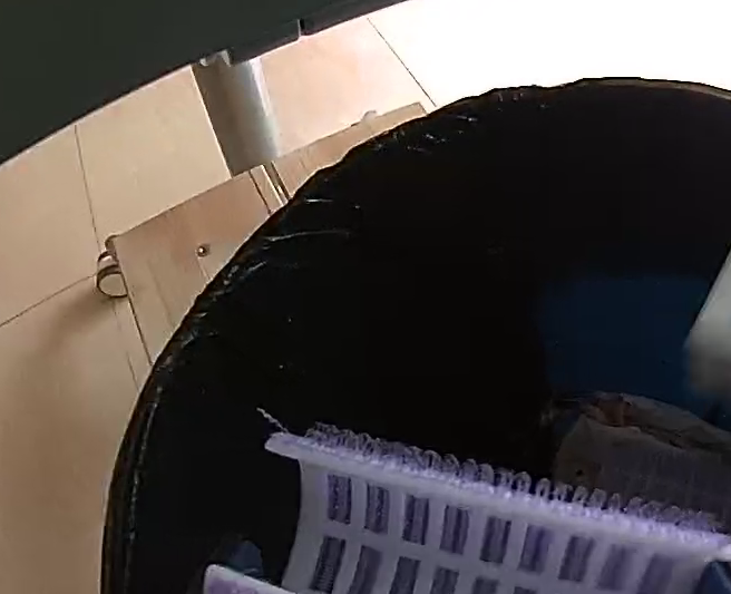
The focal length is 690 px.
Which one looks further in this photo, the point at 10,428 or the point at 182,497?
the point at 10,428

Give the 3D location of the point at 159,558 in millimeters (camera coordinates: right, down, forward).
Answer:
(-41, 48, 120)

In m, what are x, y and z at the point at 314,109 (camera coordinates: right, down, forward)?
(-0.089, -0.310, 1.109)

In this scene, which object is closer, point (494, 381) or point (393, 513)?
point (393, 513)

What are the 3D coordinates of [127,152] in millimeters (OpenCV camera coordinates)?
(-406, -250, 1101)

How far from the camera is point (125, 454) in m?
0.126

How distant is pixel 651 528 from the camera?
8.2 cm

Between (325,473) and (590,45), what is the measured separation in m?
1.209

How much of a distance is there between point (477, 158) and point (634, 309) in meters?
0.085

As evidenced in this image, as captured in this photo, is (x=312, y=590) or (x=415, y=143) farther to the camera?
(x=415, y=143)

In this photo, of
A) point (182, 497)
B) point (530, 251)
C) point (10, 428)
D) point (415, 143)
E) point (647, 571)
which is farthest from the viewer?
point (10, 428)

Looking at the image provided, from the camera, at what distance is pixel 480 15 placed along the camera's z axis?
4.005 feet

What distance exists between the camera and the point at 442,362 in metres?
0.204

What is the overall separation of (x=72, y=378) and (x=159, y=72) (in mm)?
847

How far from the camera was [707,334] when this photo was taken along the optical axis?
121 millimetres

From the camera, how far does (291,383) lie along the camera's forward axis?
15.9cm

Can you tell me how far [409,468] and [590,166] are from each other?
0.115m

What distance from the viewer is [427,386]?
0.203 metres

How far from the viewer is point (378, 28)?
3.994ft

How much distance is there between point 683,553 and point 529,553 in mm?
21

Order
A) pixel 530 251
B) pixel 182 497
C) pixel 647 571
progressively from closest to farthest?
pixel 647 571 < pixel 182 497 < pixel 530 251

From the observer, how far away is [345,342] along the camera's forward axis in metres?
0.172

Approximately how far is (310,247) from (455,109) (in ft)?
0.160
